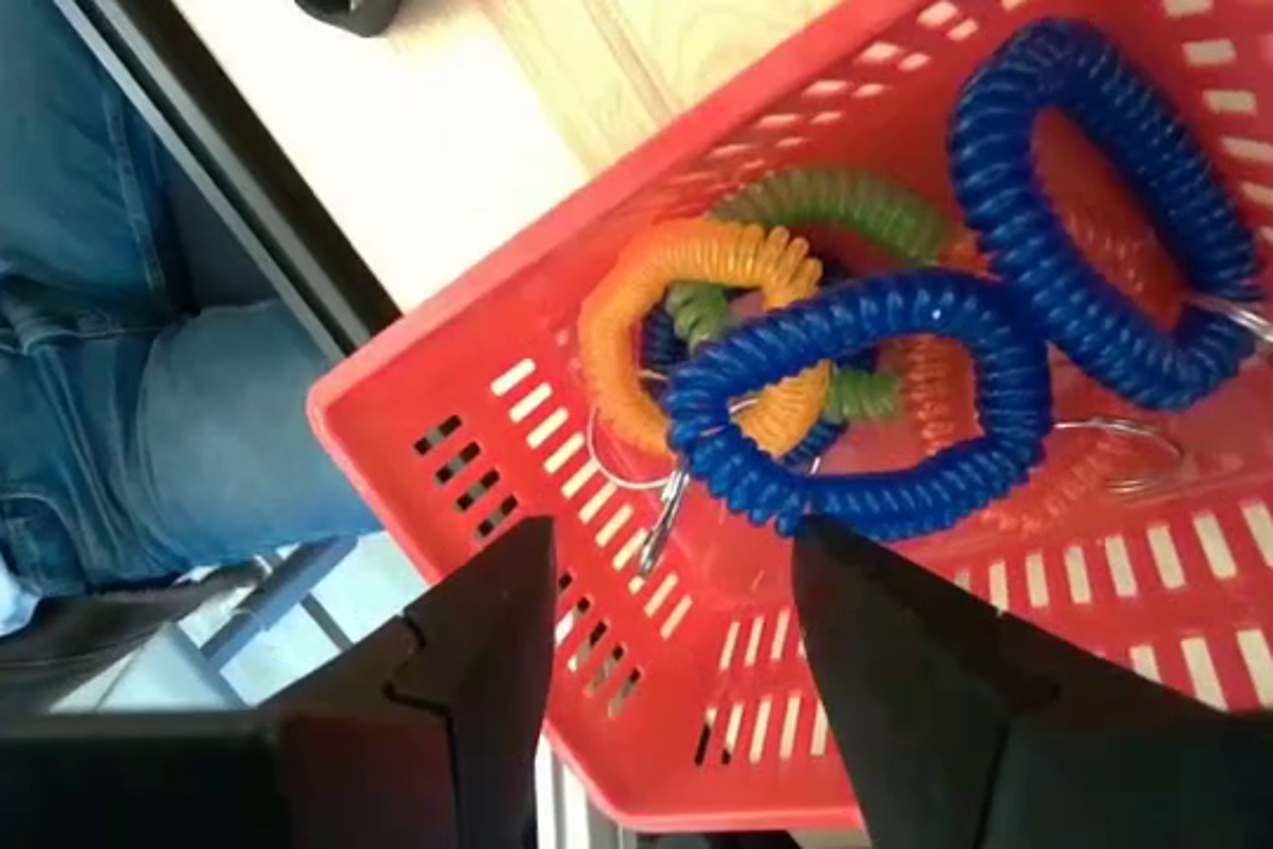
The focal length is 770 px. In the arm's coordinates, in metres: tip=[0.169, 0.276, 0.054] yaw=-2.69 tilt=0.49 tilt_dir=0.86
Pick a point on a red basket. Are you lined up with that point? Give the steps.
Red basket: pixel (1205, 578)
Spot straight below the gripper: (735, 475)
Gap right in the picture ~ 0.074 m
Gap up in the picture ~ -0.013 m
Picture right, in the arm's axes = (cos(yaw), sin(yaw)) = (cos(-2.69), sin(-2.69)) = (-0.900, -0.436)
Picture up, in the arm's axes = (-sin(yaw), cos(yaw)) = (0.436, -0.900)
Move = gap right * picture right + gap up * picture up = 0.074 * (-0.900, -0.436) + (-0.013) * (0.436, -0.900) = (-0.072, -0.021) m
Target = tip + move = (0.169, 0.276) + (-0.072, -0.021) = (0.097, 0.255) m
Length of the move = sqrt((-0.072)**2 + (-0.021)**2) = 0.075 m
Lined up (within 0.02 m)? 0.075 >= 0.02, so no
